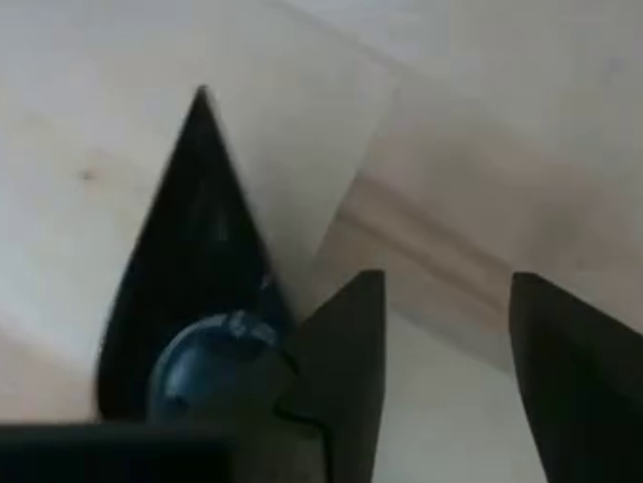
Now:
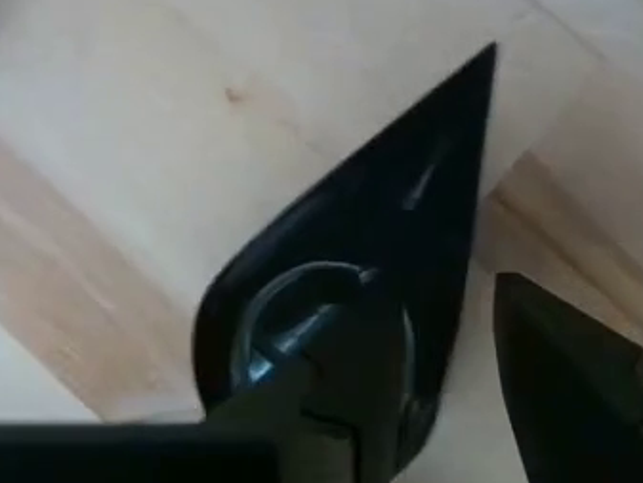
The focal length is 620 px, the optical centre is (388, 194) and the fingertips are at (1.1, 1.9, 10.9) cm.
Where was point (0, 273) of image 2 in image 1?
out of view
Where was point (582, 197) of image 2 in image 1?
[417, 202]
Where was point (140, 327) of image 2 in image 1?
[48, 405]
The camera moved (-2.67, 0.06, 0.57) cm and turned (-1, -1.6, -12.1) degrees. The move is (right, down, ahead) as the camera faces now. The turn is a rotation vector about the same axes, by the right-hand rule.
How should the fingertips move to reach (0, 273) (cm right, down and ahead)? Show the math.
Match in image 1: out of view, so can't triangulate
Estimated depth ≈ 15.4 cm
Right of the camera = (x - centre x) * depth / focal length = (0 - 388) * 15.4 / 620 = -9.6 cm
Down from the camera = (y - centre y) * depth / focal length = (273 - 194) * 15.4 / 620 = 2.0 cm
Offset = (right, down, depth) - fingertips = (-9.6, 2.0, 15.4) - (1.1, 1.9, 10.9) = (-10.7, 0.1, 4.5) cm
Is that point where the fingertips would close? no
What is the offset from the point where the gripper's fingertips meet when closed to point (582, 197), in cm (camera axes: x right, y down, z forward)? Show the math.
Match in image 1: (417, 202)
Lens distortion: small
Without the rotation = (417, 202) rotated by (1, 1.6, 12.1) degrees = (433, 199)
Disparity in x = 433 - 582 = -149 px
Pixels from centre = 433 - 388 = 45 px
Depth = (focal length * move right - pixels from centre * move ahead) / disparity = (620 * (-2.67) - 45 * 0.57) / (-149) = (-1655.4 - 25.65) / (-149) = -1681.05 / (-149) = 11.3 cm
Right of the camera = (x - centre x) * depth / focal length = (582 - 388) * 11.3 / 620 = 3.5 cm
Down from the camera = (y - centre y) * depth / focal length = (197 - 194) * 11.3 / 620 = 0.1 cm
Offset = (right, down, depth) - fingertips = (3.5, 0.1, 11.3) - (1.1, 1.9, 10.9) = (2.4, -1.8, 0.4) cm
Is that point where the fingertips would close? maybe
